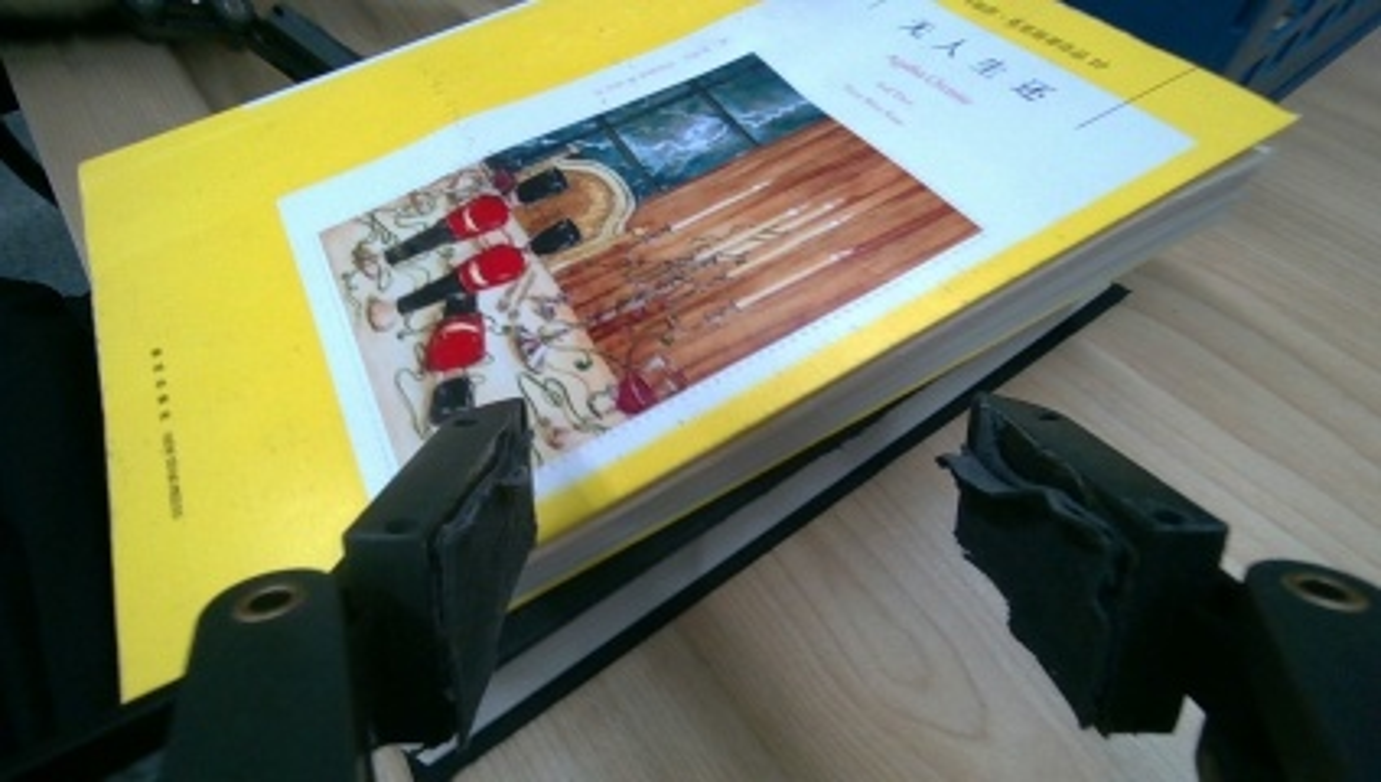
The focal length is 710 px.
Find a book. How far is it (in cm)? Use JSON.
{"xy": [617, 213], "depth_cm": 16.1}
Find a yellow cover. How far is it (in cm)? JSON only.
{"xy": [236, 483], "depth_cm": 12.9}
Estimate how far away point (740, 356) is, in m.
0.138
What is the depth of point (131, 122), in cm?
26.3
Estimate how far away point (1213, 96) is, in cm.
15.9
